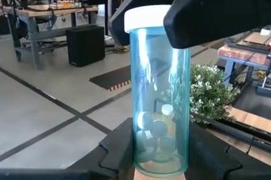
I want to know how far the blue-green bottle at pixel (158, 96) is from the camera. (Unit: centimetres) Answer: 8.2
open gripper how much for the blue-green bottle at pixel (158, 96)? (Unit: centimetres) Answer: 2.4
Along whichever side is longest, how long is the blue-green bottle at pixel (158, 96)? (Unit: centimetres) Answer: 6.6
